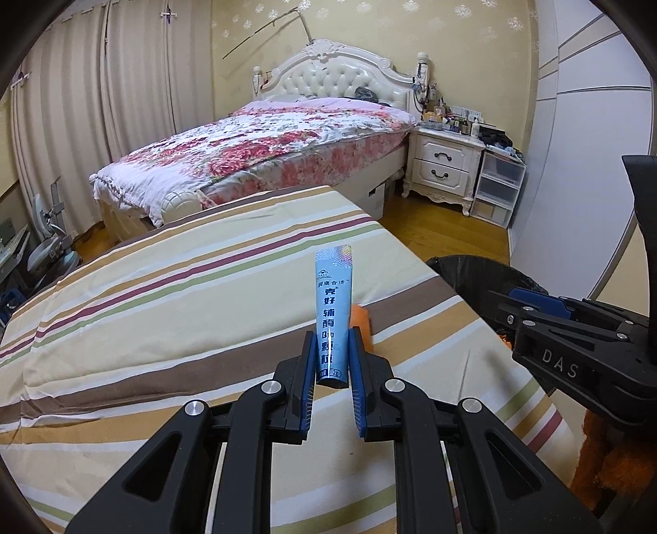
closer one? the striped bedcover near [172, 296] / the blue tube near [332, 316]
blue tube
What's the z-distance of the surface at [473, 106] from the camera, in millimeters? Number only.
1428
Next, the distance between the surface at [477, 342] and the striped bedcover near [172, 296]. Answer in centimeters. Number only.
29.5
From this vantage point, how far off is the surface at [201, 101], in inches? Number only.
85.8
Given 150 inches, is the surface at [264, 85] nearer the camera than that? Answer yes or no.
Yes.
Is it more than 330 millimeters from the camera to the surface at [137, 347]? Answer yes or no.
No.
